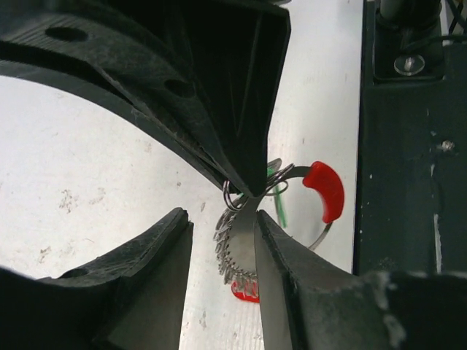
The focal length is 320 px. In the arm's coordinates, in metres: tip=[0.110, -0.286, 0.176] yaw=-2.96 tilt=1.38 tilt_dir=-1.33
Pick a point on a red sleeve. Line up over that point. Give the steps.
Red sleeve: at (325, 191)
Going straight down, the gripper lands at: (220, 214)
Gap right in the picture ≈ 0.049 m
Gap up in the picture ≈ 0.025 m
Picture right, in the arm's axes = (cos(yaw), sin(yaw)) = (cos(-2.96), sin(-2.96)) = (-0.984, -0.181)
Picture up, in the arm's axes = (-sin(yaw), cos(yaw)) = (0.181, -0.984)
Move = gap right × picture right + gap up × picture up = 0.049 × (-0.984, -0.181) + 0.025 × (0.181, -0.984) = (-0.044, -0.033) m
Target = tip + move = (0.110, -0.286) + (-0.044, -0.033) = (0.066, -0.319) m
Length of the move = √((-0.044)² + (-0.033)²) = 0.055 m
Lined up before moving (within 0.02 m)? 0.055 ≥ 0.02, so no
